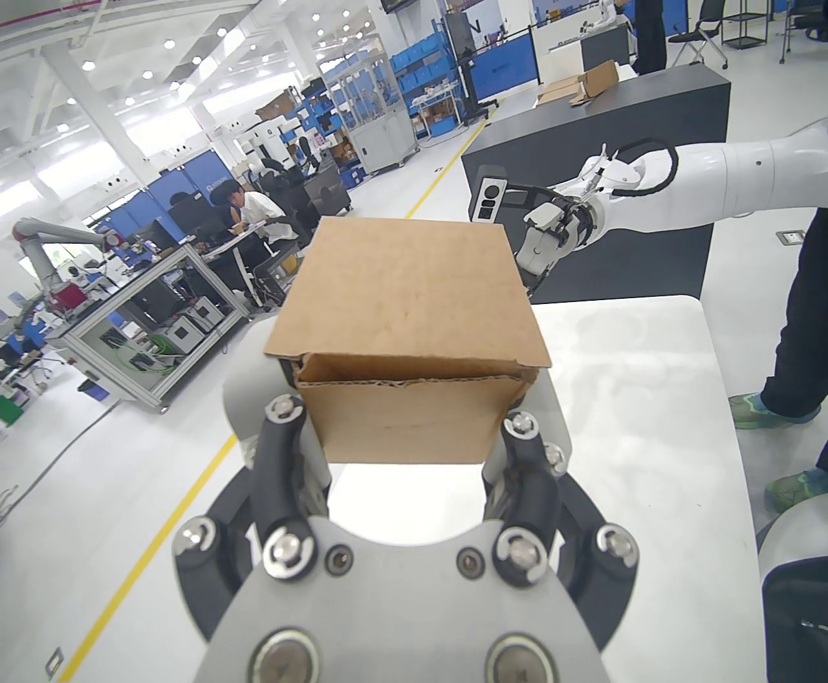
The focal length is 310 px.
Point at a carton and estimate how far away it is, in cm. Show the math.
Pixel: (409, 336)
Endpoints: (267, 339), (545, 343)
Size in the image = sqrt((545 - 267)^2 + (343 - 339)^2) = 278 px
True size ≈ 8.5 cm
Depth = focal length * true size / size in the image = 310 * 8.5 / 278 = 9.5 cm
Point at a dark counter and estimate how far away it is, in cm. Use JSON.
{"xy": [638, 261], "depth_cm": 106.7}
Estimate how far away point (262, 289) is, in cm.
300.0
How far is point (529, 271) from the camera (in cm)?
38.3
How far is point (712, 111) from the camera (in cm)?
70.3
